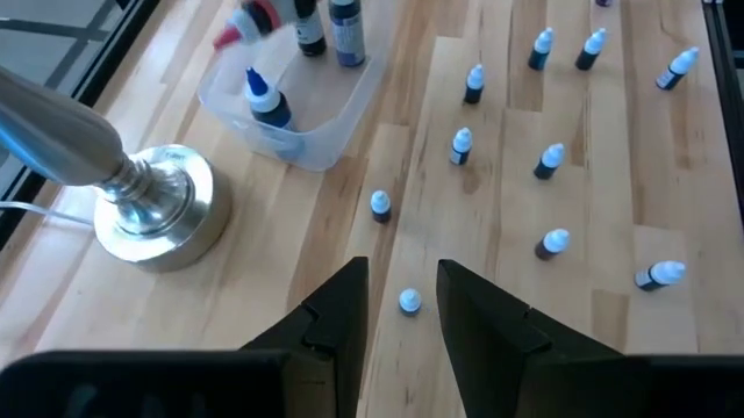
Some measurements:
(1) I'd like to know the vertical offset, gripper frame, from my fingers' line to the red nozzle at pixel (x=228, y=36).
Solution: Up: 90 millimetres
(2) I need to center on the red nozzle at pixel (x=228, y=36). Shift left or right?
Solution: Left
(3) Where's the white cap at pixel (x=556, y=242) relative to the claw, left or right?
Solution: Right
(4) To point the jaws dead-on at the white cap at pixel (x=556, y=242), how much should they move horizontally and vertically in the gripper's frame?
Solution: Right: 146 millimetres, down: 79 millimetres
